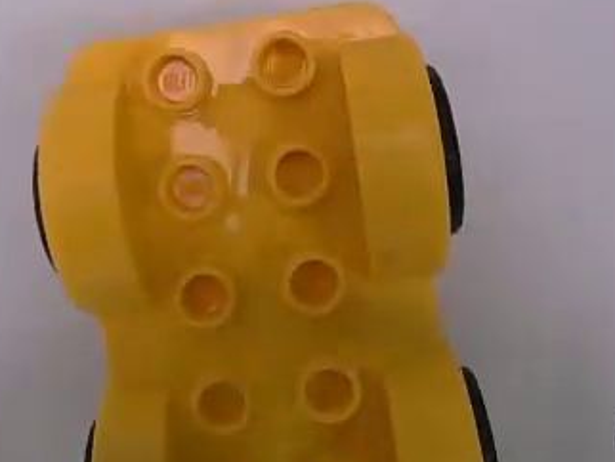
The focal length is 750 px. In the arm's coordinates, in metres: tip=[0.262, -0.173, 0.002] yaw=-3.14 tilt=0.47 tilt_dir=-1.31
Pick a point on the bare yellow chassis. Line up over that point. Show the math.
Bare yellow chassis: at (270, 336)
Going straight down, the gripper lands at: (278, 390)
Gap right in the image ≈ -0.001 m
Gap up in the image ≈ 0.007 m
Image right, in the arm's axes = (cos(yaw), sin(yaw)) = (cos(-3.14), sin(-3.14)) = (-1.000, -0.002)
Image up, in the arm's axes = (-sin(yaw), cos(yaw)) = (0.002, -1.000)
Move = gap right × image right + gap up × image up = -0.001 × (-1.000, -0.002) + 0.007 × (0.002, -1.000) = (0.001, -0.007) m
Goal = tip + move = (0.262, -0.173) + (0.001, -0.007) = (0.263, -0.180) m
Length of the move = √(0.001² + (-0.007)²) = 0.007 m
Lined up to begin with (within 0.02 m)? 0.007 < 0.02, so yes
